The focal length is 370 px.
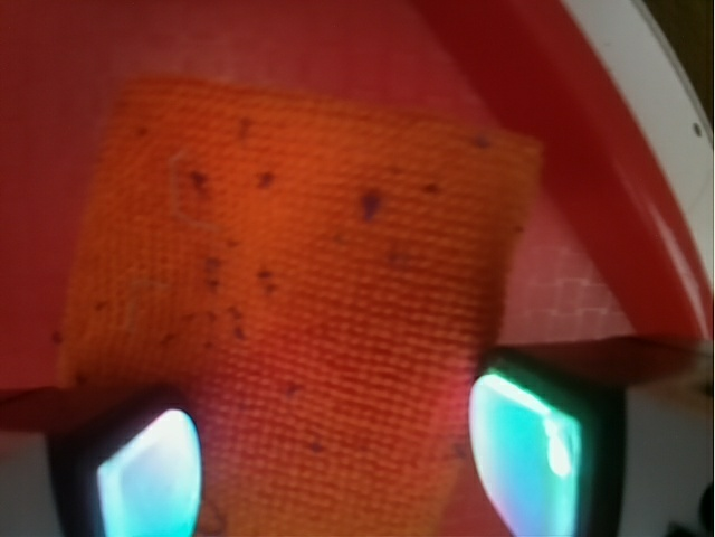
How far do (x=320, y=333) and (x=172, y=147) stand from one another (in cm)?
4.0

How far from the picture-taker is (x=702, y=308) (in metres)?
0.081

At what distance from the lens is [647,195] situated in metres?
0.072

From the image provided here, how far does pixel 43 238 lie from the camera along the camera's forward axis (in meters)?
0.070

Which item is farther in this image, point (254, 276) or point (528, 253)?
point (528, 253)

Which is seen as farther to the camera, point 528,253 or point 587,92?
point 528,253

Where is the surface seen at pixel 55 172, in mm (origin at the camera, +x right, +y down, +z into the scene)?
(-56, -20, 68)

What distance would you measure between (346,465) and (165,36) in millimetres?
86

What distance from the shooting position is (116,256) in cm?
6.5

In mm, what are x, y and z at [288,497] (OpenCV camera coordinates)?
(-9, 40, 64)

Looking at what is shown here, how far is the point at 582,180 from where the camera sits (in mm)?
77

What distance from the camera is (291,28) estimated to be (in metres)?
0.069

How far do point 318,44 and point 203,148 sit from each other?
0.033m

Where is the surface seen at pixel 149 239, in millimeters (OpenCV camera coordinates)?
(-33, -6, 64)

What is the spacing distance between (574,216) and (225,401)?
86 mm

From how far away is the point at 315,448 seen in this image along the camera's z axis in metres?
0.062

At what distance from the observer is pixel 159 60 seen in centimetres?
6.7

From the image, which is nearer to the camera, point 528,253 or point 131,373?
point 131,373

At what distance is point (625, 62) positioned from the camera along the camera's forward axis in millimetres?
87

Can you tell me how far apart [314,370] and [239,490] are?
1.06 inches
